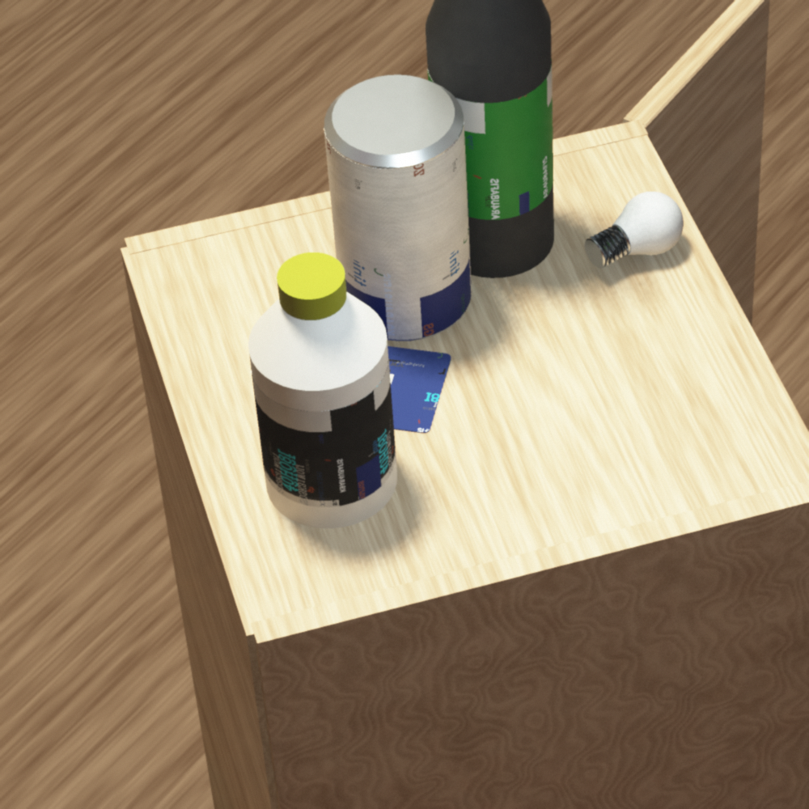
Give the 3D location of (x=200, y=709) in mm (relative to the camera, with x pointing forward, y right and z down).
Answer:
(1707, -124, 185)

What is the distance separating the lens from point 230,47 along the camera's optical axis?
7.730ft

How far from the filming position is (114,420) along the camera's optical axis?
2063 millimetres

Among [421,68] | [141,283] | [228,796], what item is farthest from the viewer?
[421,68]

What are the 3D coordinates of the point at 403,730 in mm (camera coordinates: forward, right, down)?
(1338, -1, 155)

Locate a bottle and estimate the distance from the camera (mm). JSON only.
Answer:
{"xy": [323, 398], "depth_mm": 1246}

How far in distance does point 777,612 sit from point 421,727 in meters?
0.180

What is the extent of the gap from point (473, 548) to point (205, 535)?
0.141 m

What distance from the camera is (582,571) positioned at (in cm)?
129.3

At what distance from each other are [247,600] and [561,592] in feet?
0.476

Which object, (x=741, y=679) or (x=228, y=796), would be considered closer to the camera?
(x=741, y=679)

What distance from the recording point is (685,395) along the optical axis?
1.356 m

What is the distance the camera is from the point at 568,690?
1.353 meters

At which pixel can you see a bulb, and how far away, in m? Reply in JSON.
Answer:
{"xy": [638, 230], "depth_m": 1.403}

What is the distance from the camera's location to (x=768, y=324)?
2.098 metres

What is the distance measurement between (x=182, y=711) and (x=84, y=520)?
19.0 cm

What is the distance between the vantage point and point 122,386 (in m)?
2.087

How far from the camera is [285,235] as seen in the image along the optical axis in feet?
4.755

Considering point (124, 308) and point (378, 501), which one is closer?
point (378, 501)
